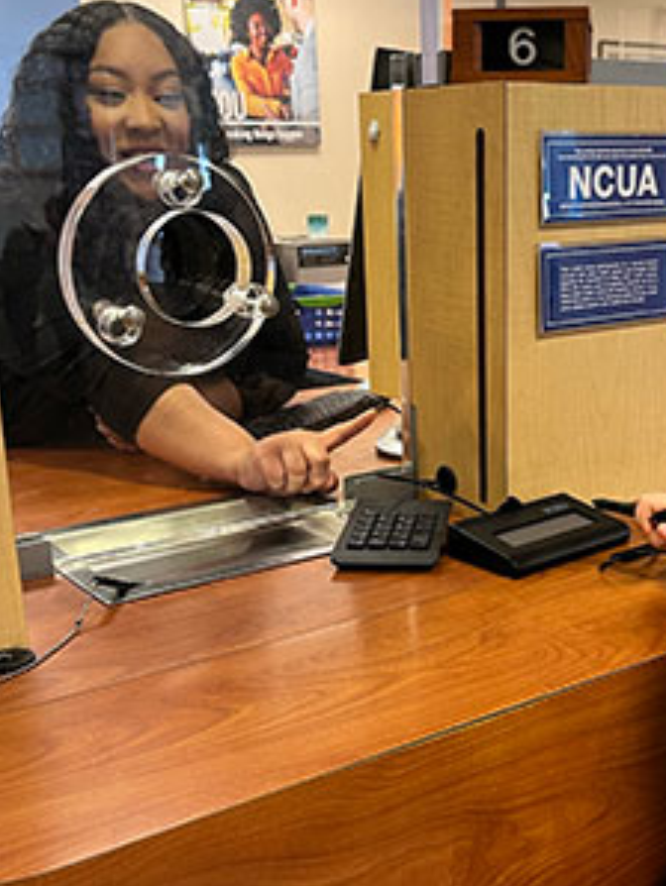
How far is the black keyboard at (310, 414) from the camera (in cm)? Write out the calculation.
Edges: (254, 434), (382, 395)
Real size ≈ 19.3 cm
Size in pixels = √((382 − 254)² + (434 − 395)²) = 134 px
Focal length ≈ 1180 px
Distance = focal length × real size / size in pixels = 1180 × 19.3 / 134 = 170.0 cm
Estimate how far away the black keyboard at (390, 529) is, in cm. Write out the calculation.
Edges: (338, 536), (446, 536)
Real size ≈ 12.0 cm
Size in pixels = 446 − 338 = 108 px
Distance = focal length × real size / size in pixels = 1180 × 12.0 / 108 = 131.1 cm
